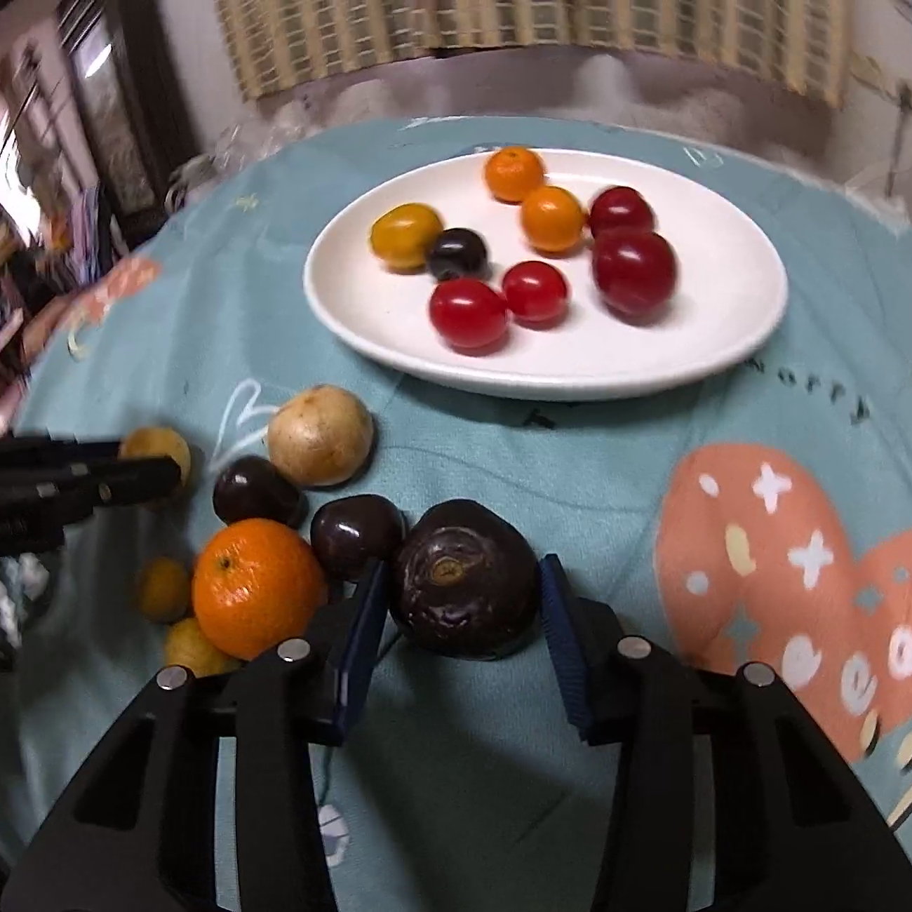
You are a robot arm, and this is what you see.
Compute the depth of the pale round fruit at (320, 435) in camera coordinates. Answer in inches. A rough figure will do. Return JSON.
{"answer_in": 6}
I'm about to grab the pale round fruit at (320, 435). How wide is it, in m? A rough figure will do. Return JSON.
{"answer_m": 0.04}
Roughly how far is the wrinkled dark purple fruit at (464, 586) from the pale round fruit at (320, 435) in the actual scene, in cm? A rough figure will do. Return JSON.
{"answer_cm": 7}
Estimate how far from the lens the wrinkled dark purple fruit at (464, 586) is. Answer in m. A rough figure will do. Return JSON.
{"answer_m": 0.11}
